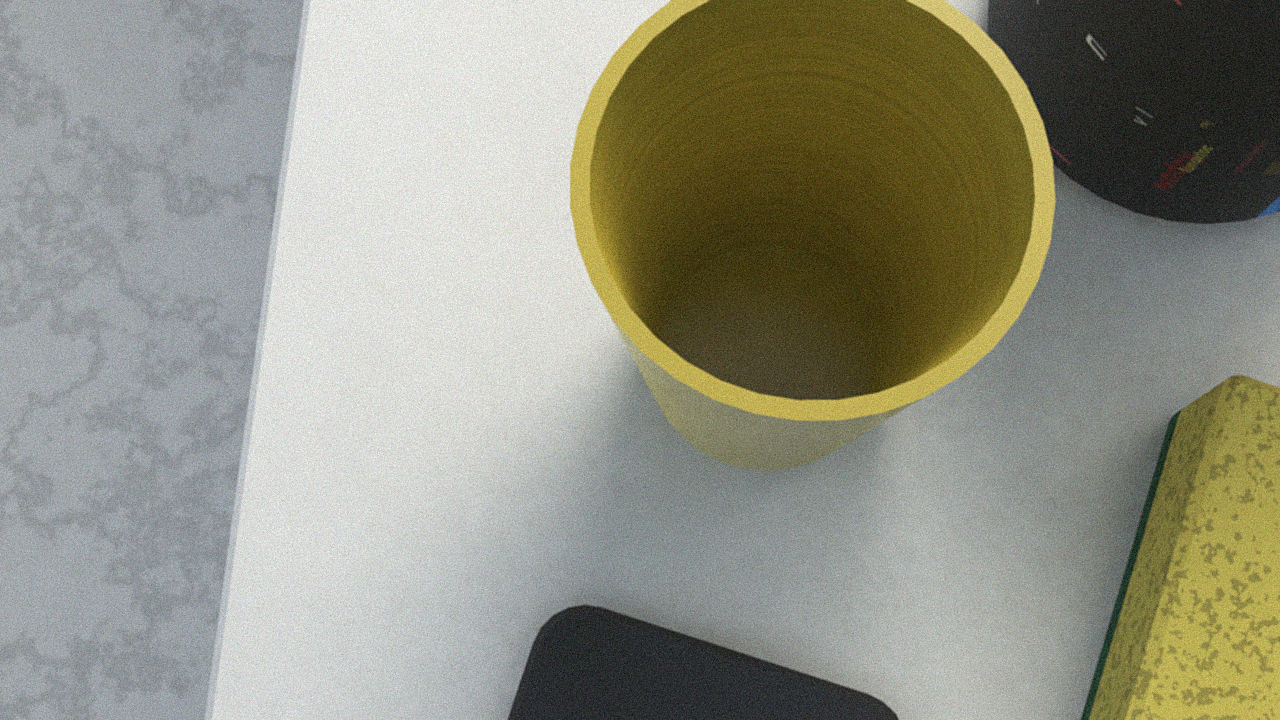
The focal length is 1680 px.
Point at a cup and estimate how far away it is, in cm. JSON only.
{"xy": [808, 213], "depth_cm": 33.8}
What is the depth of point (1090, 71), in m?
0.32
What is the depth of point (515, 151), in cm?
36.6
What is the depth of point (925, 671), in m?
0.34
